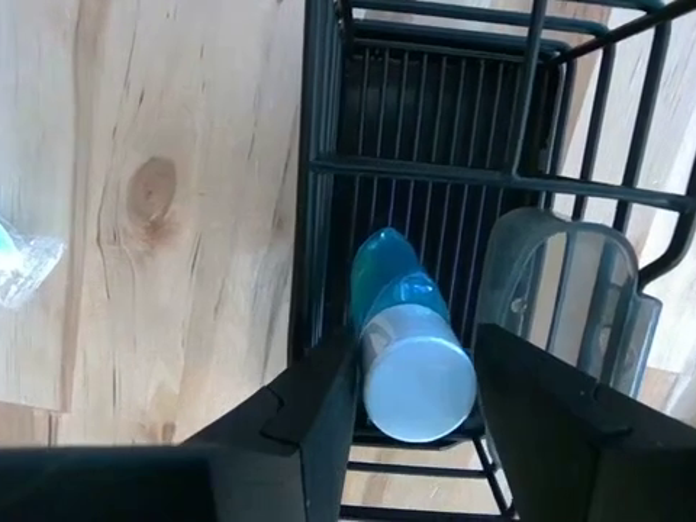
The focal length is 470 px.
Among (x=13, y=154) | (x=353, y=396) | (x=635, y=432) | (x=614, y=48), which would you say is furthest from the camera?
(x=13, y=154)

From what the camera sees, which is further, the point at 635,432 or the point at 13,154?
the point at 13,154

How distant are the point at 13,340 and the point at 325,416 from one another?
18.6 cm

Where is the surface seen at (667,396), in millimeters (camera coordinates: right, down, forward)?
(145, 61, 201)

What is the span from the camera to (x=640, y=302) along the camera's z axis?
0.10 meters

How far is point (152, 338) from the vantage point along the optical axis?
19.8 cm

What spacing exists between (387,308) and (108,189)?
5.25 inches

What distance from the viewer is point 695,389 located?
200 millimetres

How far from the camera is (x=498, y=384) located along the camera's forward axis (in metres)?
0.09

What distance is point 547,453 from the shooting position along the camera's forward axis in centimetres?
7.0

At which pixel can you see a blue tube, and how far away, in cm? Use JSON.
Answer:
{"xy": [399, 341], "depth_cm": 8.6}

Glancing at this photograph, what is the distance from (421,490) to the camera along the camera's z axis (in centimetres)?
21.6

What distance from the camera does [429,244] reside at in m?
0.18

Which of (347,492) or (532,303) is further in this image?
(347,492)

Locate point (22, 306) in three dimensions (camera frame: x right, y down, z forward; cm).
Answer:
(-13.0, 1.8, 19.5)

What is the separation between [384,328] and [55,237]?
0.506 ft

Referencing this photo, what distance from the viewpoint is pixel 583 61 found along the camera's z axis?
0.543ft

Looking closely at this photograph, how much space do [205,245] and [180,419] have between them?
7.9 centimetres
